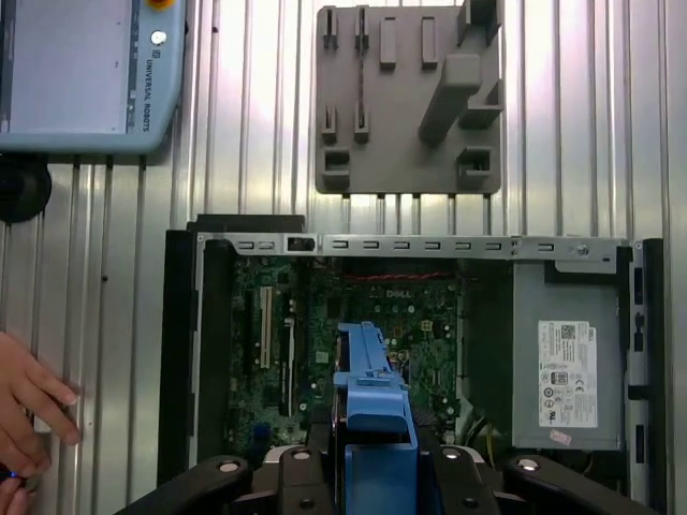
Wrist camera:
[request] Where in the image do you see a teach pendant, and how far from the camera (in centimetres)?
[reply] 87,75, 46.9 cm
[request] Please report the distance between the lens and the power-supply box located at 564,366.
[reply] about 31.3 cm
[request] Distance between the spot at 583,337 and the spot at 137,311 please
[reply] about 45.0 cm
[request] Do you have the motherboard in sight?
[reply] yes
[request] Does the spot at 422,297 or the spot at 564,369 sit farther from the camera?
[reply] the spot at 422,297
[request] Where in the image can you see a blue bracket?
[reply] 370,392
